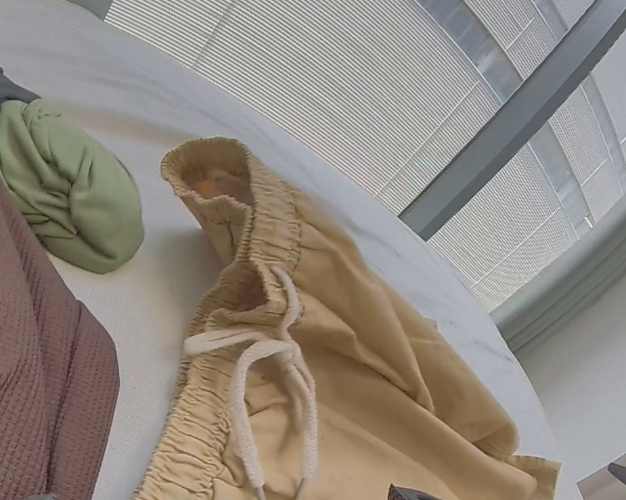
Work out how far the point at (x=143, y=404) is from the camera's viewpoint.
The point at (x=143, y=404) has a depth from the camera of 0.137 metres.
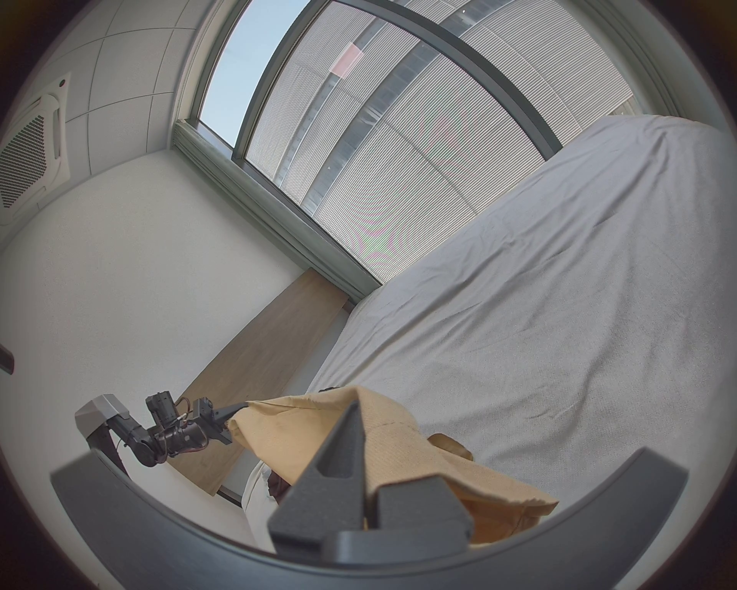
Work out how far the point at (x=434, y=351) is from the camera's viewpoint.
The point at (x=434, y=351) has a depth from the camera of 0.459 metres.
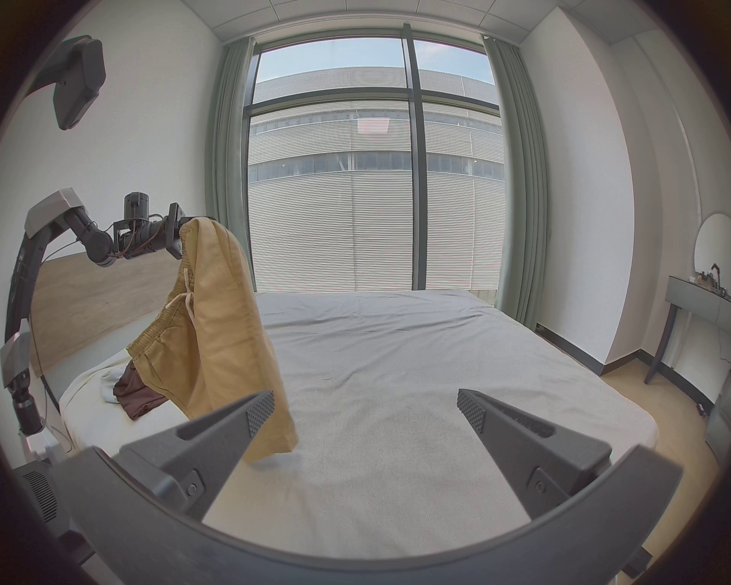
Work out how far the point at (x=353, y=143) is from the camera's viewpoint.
The point at (x=353, y=143) has a depth from the camera of 1.353 metres.
